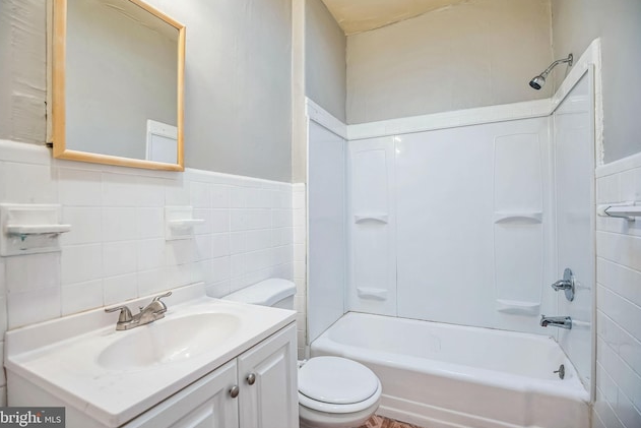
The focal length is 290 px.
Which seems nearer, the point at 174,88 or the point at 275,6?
the point at 174,88

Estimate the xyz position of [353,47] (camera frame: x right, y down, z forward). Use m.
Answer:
(0.28, -1.45, 2.54)

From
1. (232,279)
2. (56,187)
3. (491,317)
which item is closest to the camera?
(56,187)

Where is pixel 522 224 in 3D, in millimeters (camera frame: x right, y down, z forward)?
(1412, 70, 2046)

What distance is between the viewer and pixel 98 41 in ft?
3.04

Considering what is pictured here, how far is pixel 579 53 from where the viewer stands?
1.46 metres

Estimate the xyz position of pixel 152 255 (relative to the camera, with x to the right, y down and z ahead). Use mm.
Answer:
(-611, 152, 1066)

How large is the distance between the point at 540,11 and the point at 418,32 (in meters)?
0.80

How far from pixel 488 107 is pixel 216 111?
1883mm

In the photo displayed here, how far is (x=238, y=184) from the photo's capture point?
1474 mm

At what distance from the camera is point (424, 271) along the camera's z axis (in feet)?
7.59

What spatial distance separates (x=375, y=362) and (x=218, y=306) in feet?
3.52

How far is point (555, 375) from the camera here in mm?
1761

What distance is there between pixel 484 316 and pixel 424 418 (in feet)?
2.89

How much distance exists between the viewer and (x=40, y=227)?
741mm

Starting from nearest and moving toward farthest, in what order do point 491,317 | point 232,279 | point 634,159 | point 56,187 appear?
point 56,187 → point 634,159 → point 232,279 → point 491,317

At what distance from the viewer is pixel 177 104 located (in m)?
1.16

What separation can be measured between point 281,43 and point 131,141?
4.11ft

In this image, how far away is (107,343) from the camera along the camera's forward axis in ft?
2.69

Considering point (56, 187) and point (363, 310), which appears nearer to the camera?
point (56, 187)

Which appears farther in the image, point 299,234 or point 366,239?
point 366,239

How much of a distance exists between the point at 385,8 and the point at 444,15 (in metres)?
0.46

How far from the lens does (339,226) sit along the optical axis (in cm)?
240
